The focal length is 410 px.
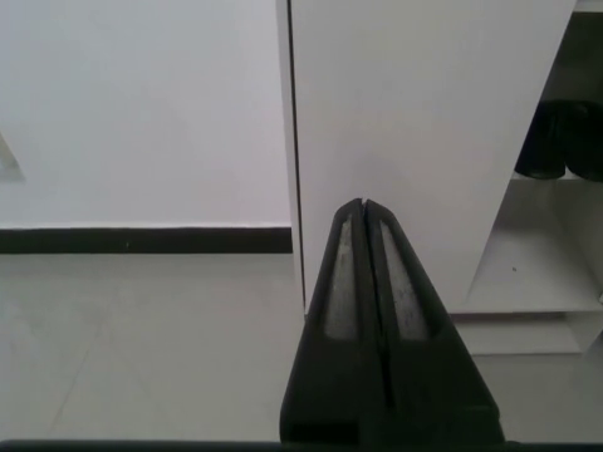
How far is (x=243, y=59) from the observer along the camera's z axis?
66.2cm

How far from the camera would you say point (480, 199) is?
0.487m

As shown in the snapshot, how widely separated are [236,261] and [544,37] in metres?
0.715

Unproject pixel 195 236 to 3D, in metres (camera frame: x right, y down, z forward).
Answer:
(-0.228, 0.023, 0.907)

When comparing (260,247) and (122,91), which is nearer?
(122,91)

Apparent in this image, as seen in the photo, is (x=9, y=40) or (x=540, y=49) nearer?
(x=540, y=49)

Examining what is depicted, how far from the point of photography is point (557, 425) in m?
0.640

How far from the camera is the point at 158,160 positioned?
2.611 ft

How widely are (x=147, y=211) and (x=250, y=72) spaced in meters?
0.381

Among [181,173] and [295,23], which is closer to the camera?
[295,23]

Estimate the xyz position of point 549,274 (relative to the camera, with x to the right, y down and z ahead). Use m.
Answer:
(0.432, 0.084, 0.682)

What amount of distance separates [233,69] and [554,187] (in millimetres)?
646

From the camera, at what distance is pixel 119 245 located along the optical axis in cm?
92.9

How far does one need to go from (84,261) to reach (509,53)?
0.918m

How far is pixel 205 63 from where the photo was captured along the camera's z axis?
0.670 m

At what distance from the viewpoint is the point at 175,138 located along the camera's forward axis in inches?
30.06

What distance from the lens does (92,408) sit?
704 mm

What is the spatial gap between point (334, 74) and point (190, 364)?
58.6 centimetres

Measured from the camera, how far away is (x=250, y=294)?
0.856 m

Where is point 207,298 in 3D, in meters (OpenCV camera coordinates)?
(-0.191, 0.148, 0.857)

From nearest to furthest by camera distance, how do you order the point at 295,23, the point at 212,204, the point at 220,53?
1. the point at 295,23
2. the point at 220,53
3. the point at 212,204

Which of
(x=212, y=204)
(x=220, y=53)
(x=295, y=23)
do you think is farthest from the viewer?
(x=212, y=204)

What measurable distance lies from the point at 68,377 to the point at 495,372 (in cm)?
76.1
